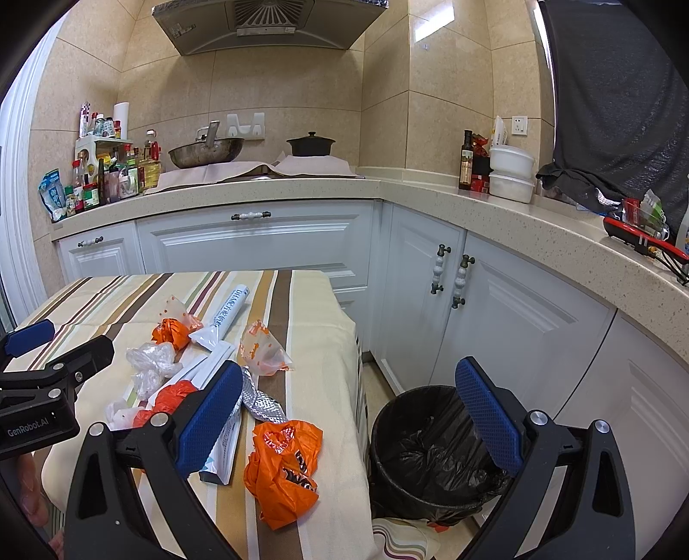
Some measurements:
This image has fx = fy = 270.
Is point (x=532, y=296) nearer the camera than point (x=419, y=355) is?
Yes.

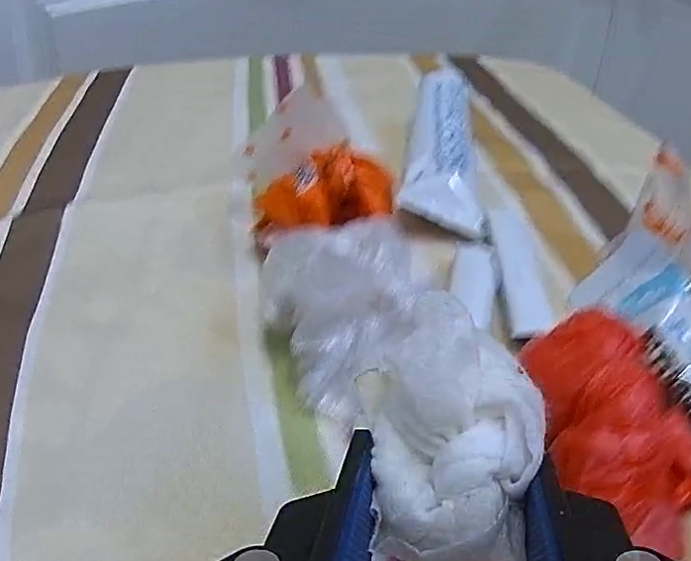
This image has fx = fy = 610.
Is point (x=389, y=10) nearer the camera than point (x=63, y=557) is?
No.

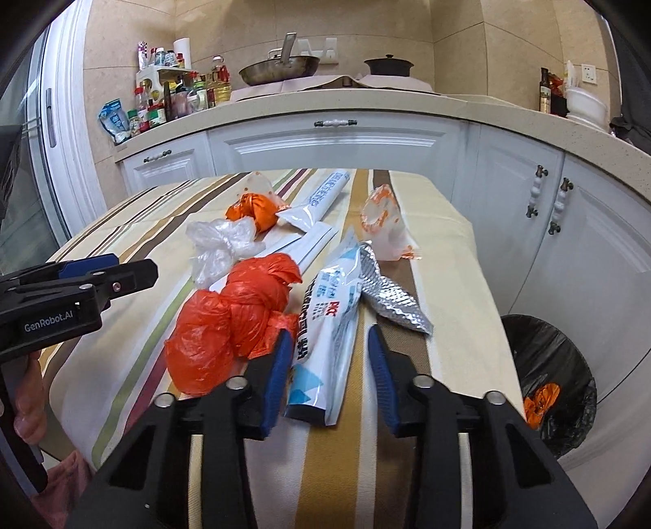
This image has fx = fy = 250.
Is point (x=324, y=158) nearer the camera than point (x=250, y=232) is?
No.

